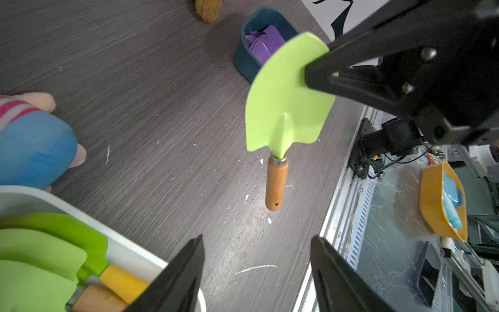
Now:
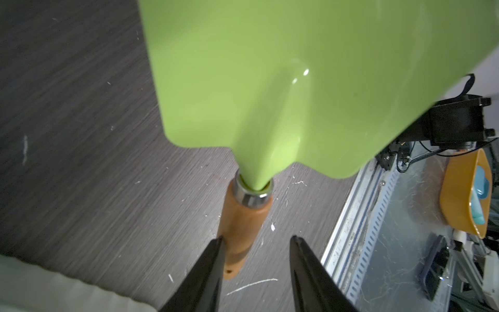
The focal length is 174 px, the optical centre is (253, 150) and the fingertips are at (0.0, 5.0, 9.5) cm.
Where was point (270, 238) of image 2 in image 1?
[268, 229]
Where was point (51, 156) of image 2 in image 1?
[122, 159]
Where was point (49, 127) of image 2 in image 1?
[122, 141]
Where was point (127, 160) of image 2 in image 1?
[166, 163]
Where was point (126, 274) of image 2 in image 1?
[162, 246]
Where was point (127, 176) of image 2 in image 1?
[165, 174]
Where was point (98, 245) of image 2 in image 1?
[145, 221]
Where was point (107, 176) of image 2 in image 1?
[154, 173]
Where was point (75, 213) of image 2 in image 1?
[133, 197]
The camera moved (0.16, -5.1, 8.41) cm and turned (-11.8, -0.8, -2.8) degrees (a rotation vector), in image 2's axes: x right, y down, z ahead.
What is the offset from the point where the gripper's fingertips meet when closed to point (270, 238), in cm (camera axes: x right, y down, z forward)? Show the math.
Same point in image 1: (268, 229)
Lens distortion: small
Corrected for the turn = (268, 229) rotated by (11.8, 0.8, 2.8) degrees = (267, 190)
Disparity in y = 190 - 238 = -48 px
Pixels from centre = 190 - 150 = 40 px
Depth = (focal length * move down - pixels from centre * move ahead) / disparity = (174 * (-5.1) - 40 * 8.41) / (-48) = (-887.4 - 336.4) / (-48) = -1223.8 / (-48) = 25.5 cm
Right of the camera ~ 2.5 cm
Down from the camera ~ 12.0 cm
Offset = (right, down, depth) - fingertips = (2.5, 12.0, 25.5) - (0.0, 5.0, 9.5) = (2.5, 7.0, 16.0) cm
Between the fingers? no
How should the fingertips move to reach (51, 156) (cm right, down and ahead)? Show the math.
Same point in image 1: (122, 159)
Lens distortion: small
Corrected for the turn = (122, 159) rotated by (11.8, 0.8, 2.8) degrees = (125, 117)
Disparity in x = 125 - 51 = 74 px
Pixels from centre = 125 - 253 = -128 px
Depth = (focal length * move right - pixels from centre * move ahead) / disparity = (174 * 0.16 - (-128) * 8.41) / 74 = (27.84 - (-1076.48)) / 74 = 1104.32 / 74 = 14.9 cm
Right of the camera = (x - centre x) * depth / focal length = (51 - 253) * 14.9 / 174 = -17.3 cm
Down from the camera = (y - centre y) * depth / focal length = (156 - 150) * 14.9 / 174 = 0.5 cm
Offset = (right, down, depth) - fingertips = (-17.3, 0.5, 14.9) - (0.0, 5.0, 9.5) = (-17.3, -4.5, 5.4) cm
Between the fingers? no
